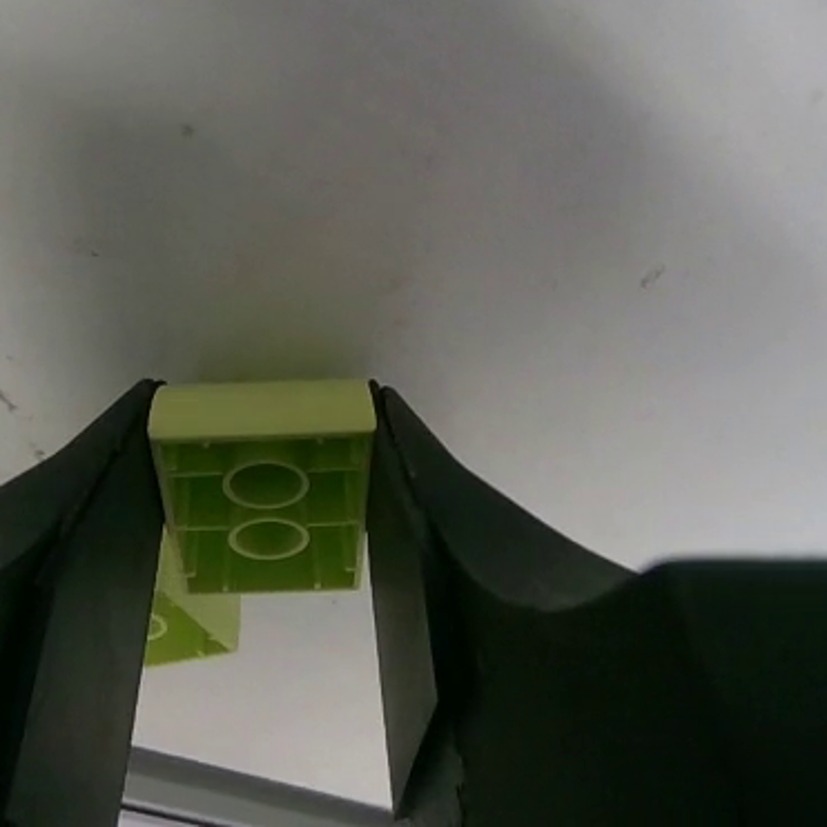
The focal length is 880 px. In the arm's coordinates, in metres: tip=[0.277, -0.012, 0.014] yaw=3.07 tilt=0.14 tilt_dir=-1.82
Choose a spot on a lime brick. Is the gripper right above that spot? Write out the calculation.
Lime brick: at (264, 464)
Where the gripper would land: (269, 402)
Gap right in the picture ≈ 0.000 m
Gap up in the picture ≈ 0.005 m, after correcting for the viewing angle (in raw pixels, the point is below the landing spot)
Picture right, in the arm's axes = (cos(yaw), sin(yaw)) = (cos(3.07), sin(3.07)) = (-0.997, 0.072)
Picture up, in the arm's axes = (-sin(yaw), cos(yaw)) = (-0.072, -0.997)
Move = gap right × picture right + gap up × picture up = 0.000 × (-0.997, 0.072) + 0.005 × (-0.072, -0.997) = (0.000, -0.005) m
Target = tip + move = (0.277, -0.012) + (0.000, -0.005) = (0.277, -0.017) m
Length of the move = √(0.000² + (-0.005)²) = 0.005 m
Lined up (within 0.02 m)? 0.005 < 0.02, so yes
